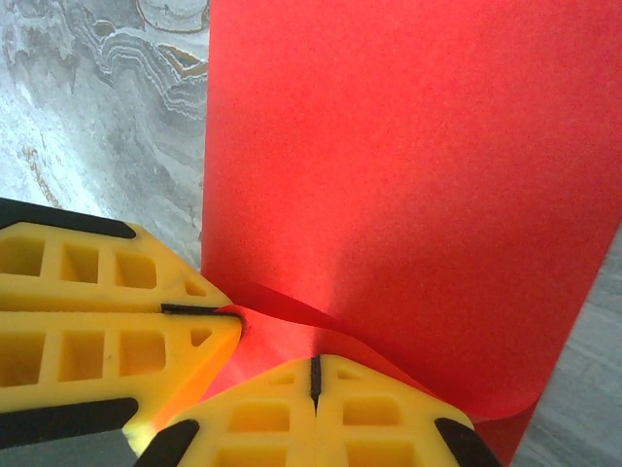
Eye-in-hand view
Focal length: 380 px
Prompt: Who's farther from the camera here, the surface at x=245, y=367 or the surface at x=491, y=259?
Response: The surface at x=245, y=367 is further away.

Prompt: Answer this for the image: the surface at x=186, y=370 closer to the camera than the surface at x=196, y=420? Reply YES or NO.
Response: NO

Prompt: Estimate the distance between the camera and the surface at x=320, y=81.
Response: Roughly 3.2 inches from the viewpoint.

Prompt: Camera distance of the surface at x=472, y=394?
Response: Around 2.8 inches.

